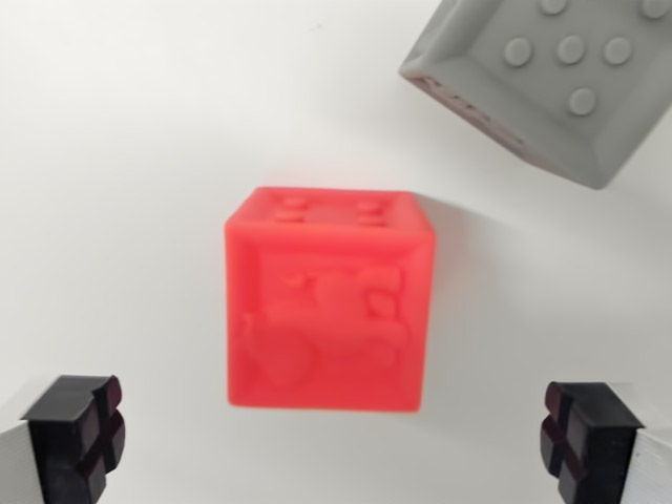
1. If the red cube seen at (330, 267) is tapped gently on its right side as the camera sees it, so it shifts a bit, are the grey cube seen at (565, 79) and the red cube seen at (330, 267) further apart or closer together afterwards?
Further apart.
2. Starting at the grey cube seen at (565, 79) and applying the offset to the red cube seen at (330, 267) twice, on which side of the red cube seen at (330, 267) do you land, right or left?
Left.
